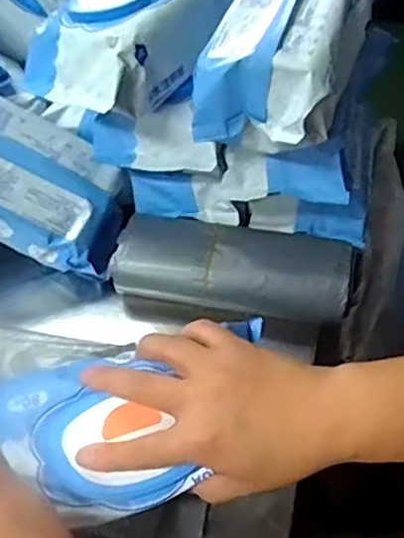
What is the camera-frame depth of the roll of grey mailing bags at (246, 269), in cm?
57.3
